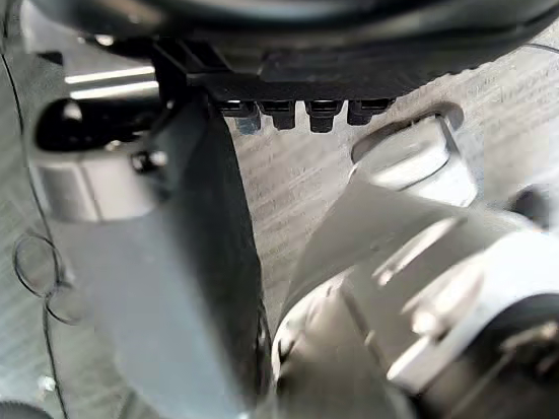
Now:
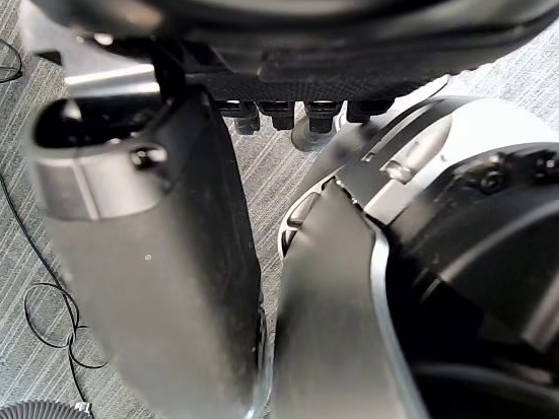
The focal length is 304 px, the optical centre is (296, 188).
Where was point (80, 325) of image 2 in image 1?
[63, 282]
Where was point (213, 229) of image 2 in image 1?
on the gripper
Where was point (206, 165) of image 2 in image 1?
on the gripper
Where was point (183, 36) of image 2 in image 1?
on the gripper
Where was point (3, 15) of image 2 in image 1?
out of view
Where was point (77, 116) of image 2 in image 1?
on the gripper
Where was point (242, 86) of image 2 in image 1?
on the gripper
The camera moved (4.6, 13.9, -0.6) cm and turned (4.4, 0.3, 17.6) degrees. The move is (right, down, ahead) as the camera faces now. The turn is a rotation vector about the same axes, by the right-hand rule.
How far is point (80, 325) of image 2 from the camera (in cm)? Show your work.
In image 1: (63, 282)
Lens distortion: small
Without the rotation = (63, 282) rotated by (-4.4, -0.3, -17.6) degrees = (97, 378)
Disparity in y = 378 − 325 = 53 px
Pixels from centre = 378 − 188 = 190 px
Depth = (focal length × move down − pixels from centre × move ahead) ÷ disparity = (304 × 13.9 − 190 × (-0.6)) ÷ 53 = (4225.6 − (-114)) ÷ 53 = 4339.6 ÷ 53 = 81.9 cm
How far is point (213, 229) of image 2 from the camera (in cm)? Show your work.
In image 1: it moves with the camera, so can't triangulate
Estimated depth ≈ 5.4 cm
